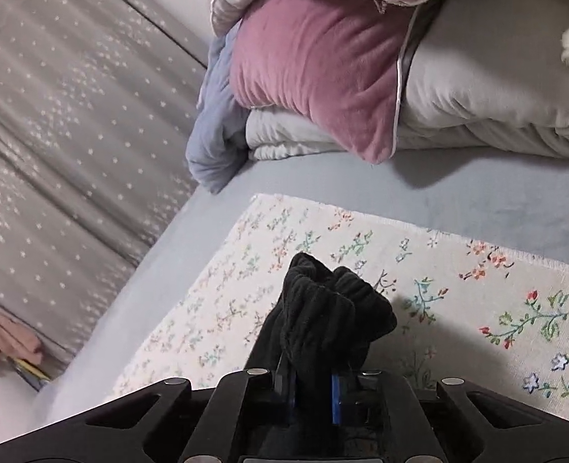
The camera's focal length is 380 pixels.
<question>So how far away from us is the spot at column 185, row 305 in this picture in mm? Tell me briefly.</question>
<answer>About 581 mm from the camera.</answer>
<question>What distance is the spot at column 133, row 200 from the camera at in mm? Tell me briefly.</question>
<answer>2130 mm, roughly.</answer>
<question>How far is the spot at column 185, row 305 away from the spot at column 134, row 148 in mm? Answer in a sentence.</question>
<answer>It's about 1780 mm.</answer>
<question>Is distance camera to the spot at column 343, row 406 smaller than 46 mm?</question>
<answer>nope</answer>
